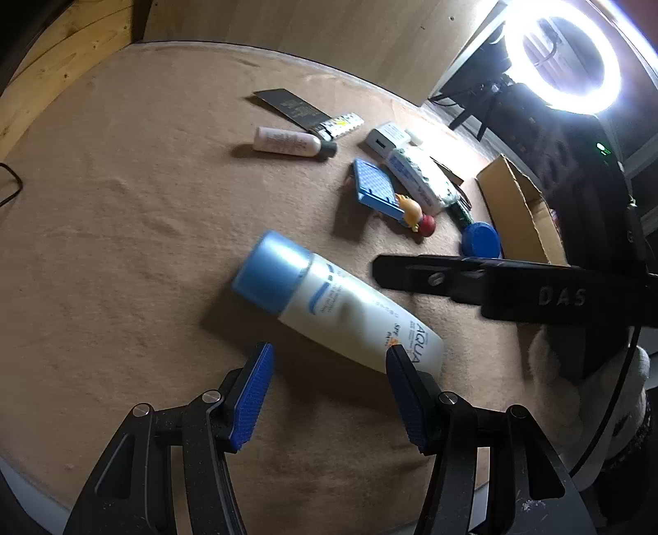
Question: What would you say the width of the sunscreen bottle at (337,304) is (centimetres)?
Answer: 4.3 centimetres or so.

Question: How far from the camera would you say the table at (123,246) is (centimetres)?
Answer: Approximately 11.7 centimetres.

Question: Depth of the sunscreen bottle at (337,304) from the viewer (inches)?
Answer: Estimated at 5.2 inches.

